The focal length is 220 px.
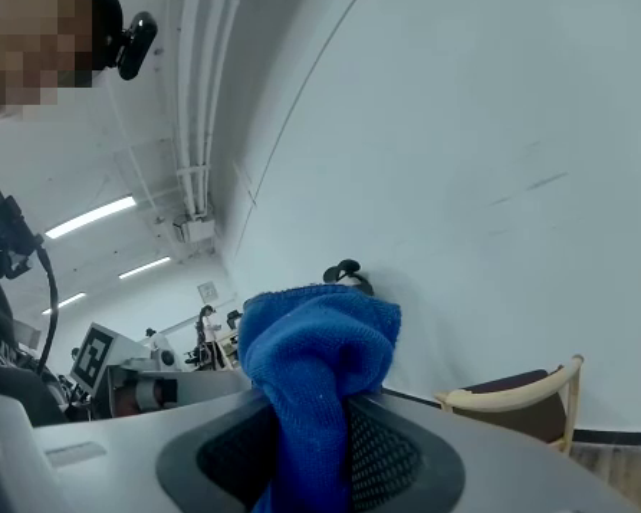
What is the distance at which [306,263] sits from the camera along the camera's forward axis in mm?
1914

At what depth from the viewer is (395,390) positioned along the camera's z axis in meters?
1.417

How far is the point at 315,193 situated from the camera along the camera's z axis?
147.5 cm

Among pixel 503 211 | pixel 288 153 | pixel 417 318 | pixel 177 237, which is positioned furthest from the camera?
pixel 177 237

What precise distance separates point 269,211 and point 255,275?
1.687 meters

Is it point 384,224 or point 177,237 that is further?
point 177,237

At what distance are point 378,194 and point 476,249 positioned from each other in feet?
1.682

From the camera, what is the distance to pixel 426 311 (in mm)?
1015

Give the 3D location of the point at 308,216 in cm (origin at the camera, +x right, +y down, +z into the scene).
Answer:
(-9.2, -30.8, 164.6)

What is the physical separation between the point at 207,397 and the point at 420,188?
963 millimetres

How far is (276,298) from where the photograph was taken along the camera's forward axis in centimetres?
9.8

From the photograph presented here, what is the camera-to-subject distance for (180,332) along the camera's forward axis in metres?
5.295

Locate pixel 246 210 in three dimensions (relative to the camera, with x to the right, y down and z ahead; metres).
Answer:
(-0.935, -0.597, 2.671)

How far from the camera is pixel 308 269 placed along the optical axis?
6.346 ft

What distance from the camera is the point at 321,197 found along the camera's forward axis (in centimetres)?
143.2

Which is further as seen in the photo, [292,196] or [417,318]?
[292,196]

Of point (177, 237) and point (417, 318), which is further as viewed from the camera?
point (177, 237)

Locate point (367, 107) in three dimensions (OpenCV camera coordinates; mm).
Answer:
(216, -694, 908)

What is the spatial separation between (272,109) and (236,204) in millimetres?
1720

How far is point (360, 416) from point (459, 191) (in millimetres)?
876

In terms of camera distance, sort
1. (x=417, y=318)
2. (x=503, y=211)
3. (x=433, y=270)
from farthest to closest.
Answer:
1. (x=417, y=318)
2. (x=433, y=270)
3. (x=503, y=211)

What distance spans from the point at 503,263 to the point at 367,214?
68.7 cm

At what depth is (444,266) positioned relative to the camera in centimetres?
86.8
